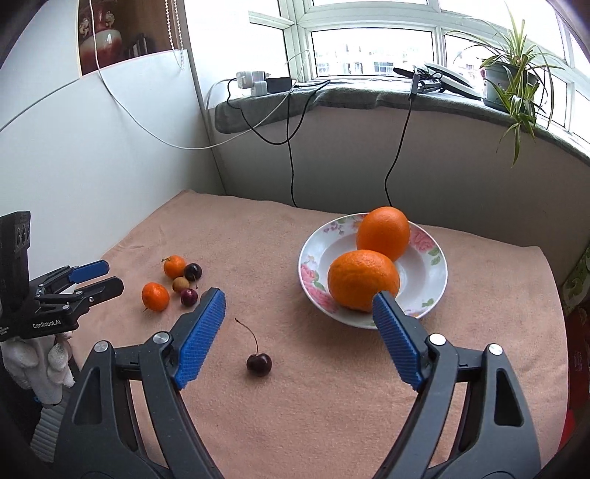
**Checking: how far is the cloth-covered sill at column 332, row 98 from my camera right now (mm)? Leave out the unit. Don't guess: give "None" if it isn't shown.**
392

